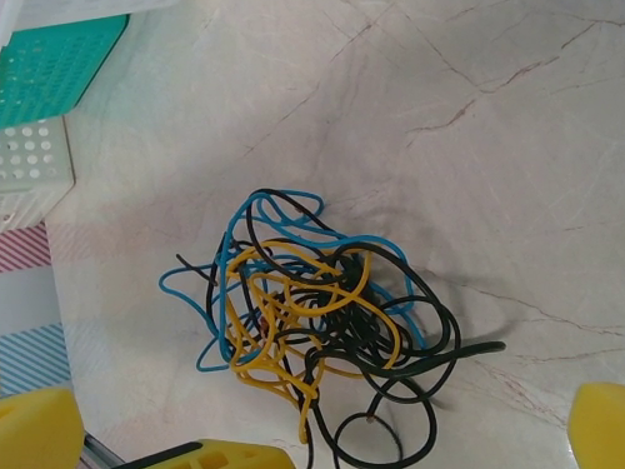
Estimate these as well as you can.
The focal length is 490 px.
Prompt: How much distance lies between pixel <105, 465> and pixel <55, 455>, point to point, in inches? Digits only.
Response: 23.2

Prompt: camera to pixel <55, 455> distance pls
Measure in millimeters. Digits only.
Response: 87

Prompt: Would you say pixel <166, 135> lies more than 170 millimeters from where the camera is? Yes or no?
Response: Yes

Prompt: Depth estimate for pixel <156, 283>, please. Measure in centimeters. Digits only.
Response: 38.3

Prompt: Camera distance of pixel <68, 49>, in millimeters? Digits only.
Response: 348

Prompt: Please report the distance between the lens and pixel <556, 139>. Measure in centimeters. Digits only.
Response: 13.8

